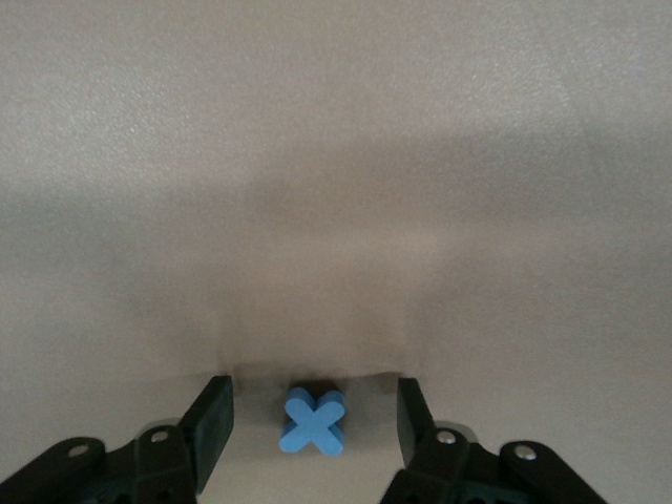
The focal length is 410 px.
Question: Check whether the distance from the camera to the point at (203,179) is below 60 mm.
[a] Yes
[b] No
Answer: [b] No

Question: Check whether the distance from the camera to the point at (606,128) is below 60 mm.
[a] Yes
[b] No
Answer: [b] No

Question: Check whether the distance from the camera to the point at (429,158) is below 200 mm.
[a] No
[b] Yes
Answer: [b] Yes

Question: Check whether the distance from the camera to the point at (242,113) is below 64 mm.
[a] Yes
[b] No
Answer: [b] No

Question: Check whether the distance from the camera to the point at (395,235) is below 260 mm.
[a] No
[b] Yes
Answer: [b] Yes

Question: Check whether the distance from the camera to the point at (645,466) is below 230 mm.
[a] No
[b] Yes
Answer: [b] Yes

